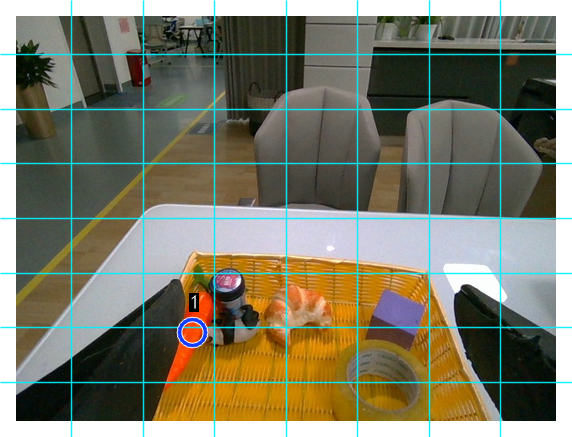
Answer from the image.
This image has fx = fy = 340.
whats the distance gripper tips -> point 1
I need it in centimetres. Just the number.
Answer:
37.4
